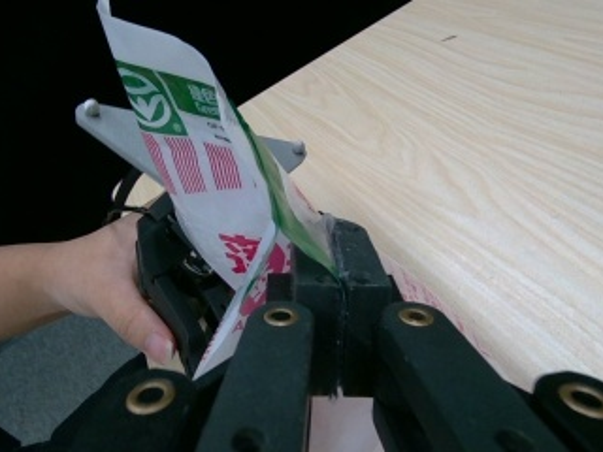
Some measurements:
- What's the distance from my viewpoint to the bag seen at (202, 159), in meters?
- around 0.106m
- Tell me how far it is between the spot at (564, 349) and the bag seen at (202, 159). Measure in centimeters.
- around 19.6cm
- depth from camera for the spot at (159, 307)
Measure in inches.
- around 7.6in
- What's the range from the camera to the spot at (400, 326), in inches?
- around 2.7in
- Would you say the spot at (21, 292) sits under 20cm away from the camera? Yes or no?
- no
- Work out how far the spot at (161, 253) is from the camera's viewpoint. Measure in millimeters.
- around 191mm
